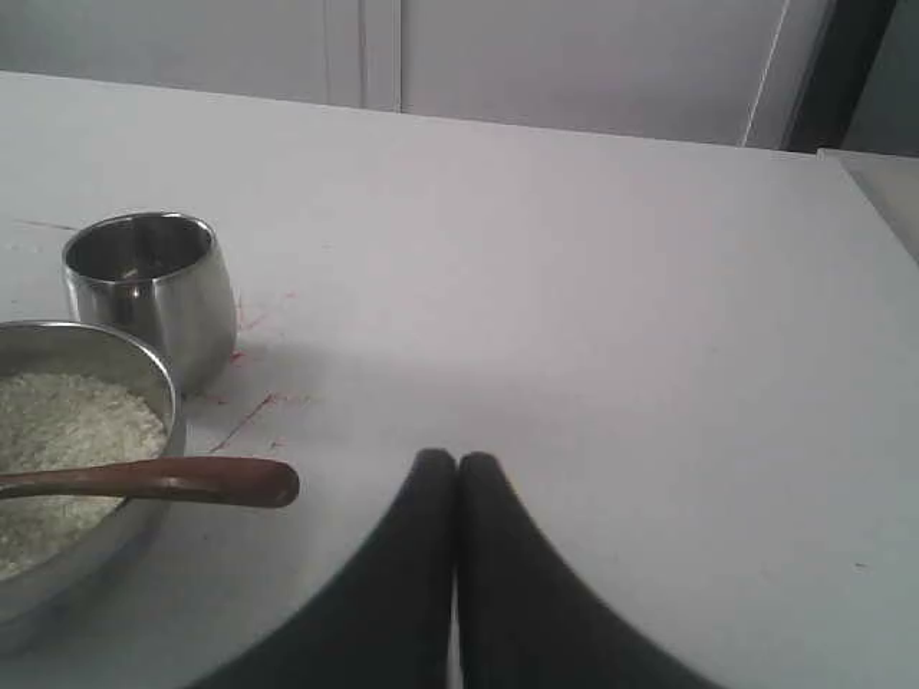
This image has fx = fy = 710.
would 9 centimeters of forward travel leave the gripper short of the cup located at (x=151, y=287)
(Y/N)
Y.

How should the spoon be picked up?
Grip it by its handle

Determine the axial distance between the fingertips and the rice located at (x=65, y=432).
16.1 centimeters.

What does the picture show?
A dark gripper reaches over a white table with red marks, where a metal cup stands behind a metal bowl of white grains with a reddish-brown wooden utensil across it.

